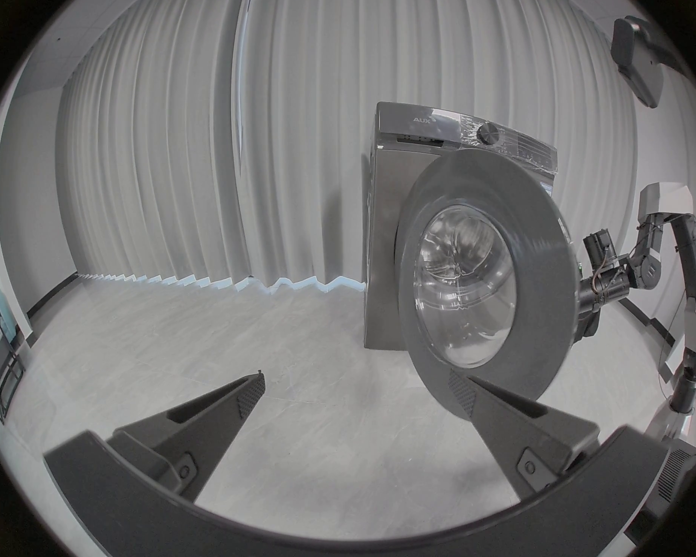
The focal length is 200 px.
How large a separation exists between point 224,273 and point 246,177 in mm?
662

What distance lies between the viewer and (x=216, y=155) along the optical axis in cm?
83.4

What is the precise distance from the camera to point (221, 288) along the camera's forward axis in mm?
1198

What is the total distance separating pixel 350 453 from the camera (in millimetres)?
441

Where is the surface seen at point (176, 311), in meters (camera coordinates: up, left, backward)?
(-0.200, 1.041, -0.957)

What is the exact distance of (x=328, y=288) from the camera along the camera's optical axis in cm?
122.4

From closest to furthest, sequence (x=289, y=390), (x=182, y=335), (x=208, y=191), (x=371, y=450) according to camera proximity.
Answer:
1. (x=371, y=450)
2. (x=289, y=390)
3. (x=182, y=335)
4. (x=208, y=191)

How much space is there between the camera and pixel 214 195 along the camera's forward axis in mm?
961

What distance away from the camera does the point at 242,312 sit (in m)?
0.992

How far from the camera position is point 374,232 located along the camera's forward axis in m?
0.543

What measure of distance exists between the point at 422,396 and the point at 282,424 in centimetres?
47.2

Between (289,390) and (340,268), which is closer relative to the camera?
(289,390)

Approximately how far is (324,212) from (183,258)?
110.8 centimetres

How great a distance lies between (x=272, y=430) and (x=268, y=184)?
111.8cm

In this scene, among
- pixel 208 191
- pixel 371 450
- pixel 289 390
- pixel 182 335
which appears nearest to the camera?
pixel 371 450

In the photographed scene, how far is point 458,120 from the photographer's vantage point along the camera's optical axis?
0.369 metres

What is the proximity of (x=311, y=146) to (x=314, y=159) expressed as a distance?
0.068 metres

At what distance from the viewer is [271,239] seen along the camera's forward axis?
112.6 cm

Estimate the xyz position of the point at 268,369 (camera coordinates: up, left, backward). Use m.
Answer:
(-0.354, 0.311, -0.696)

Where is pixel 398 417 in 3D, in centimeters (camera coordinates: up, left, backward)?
(-44.5, -15.9, -53.4)

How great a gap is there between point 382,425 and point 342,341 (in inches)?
15.51

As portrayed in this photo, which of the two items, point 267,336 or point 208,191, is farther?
point 208,191

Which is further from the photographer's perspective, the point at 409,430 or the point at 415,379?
the point at 415,379
